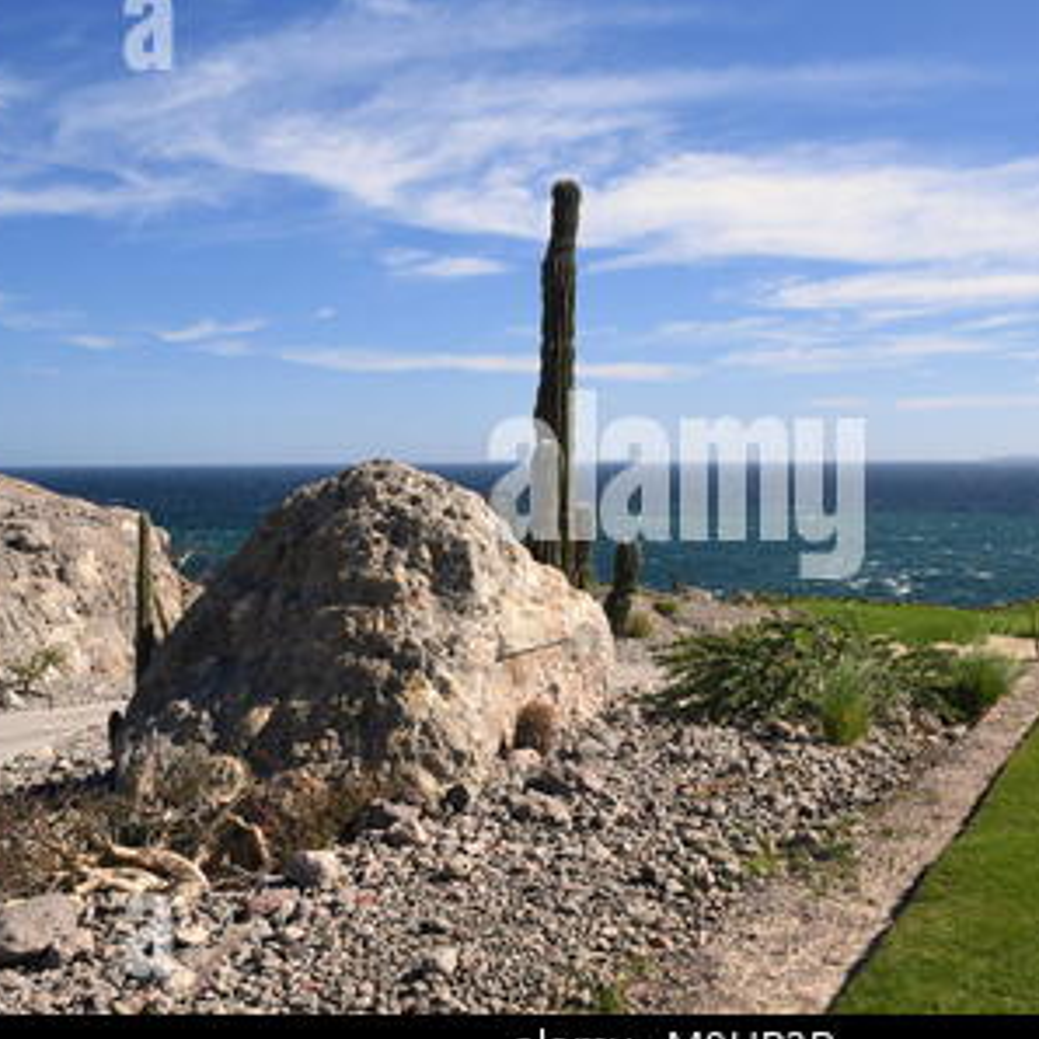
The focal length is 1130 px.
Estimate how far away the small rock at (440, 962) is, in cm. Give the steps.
Opposite edges: (419, 961), (459, 961)
Actual span ≈ 24.3 cm
Span in pixels = 459 − 419 = 40 px
Depth = focal length × actual span / span in pixels = 1130 × 24.3 / 40 = 686.5 cm
